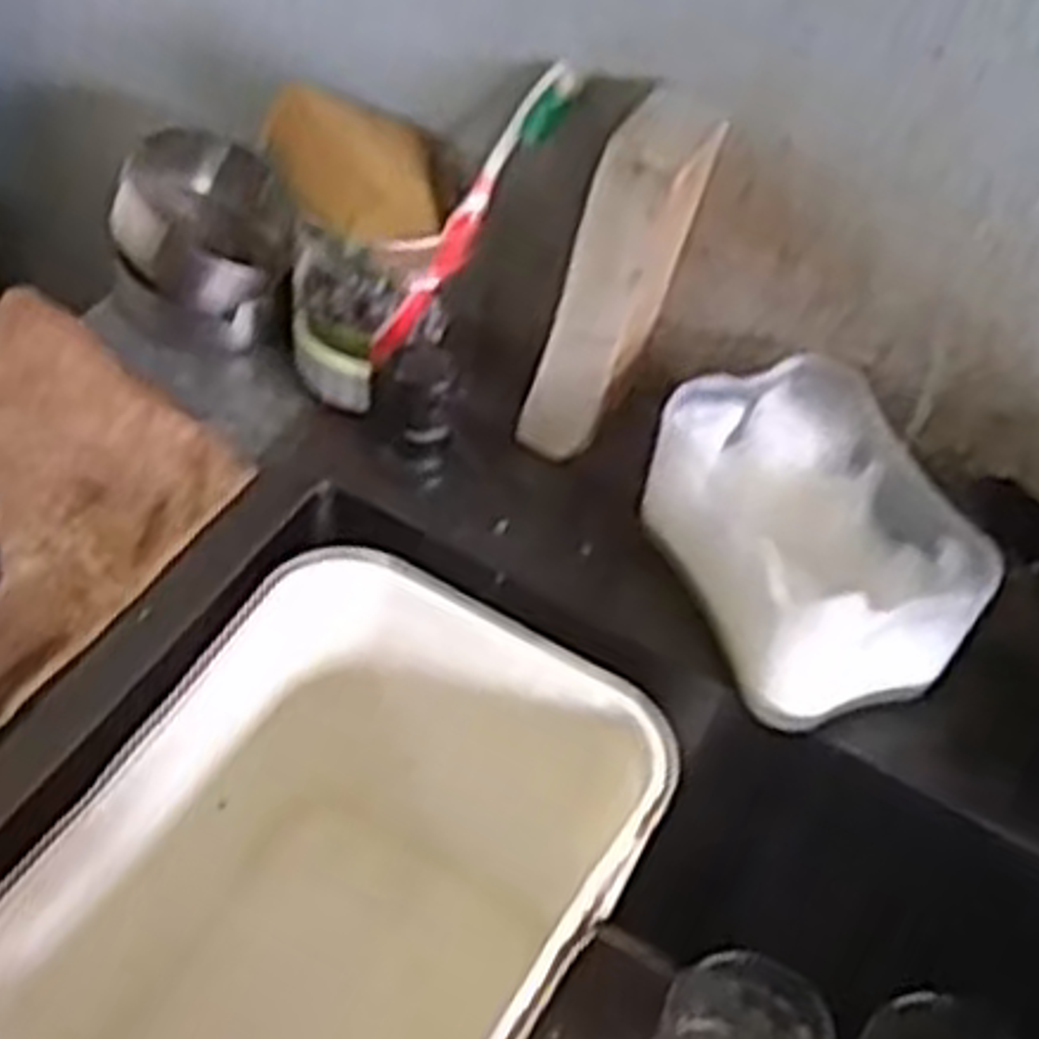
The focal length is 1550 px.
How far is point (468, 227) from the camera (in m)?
0.686
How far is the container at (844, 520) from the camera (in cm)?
65.4
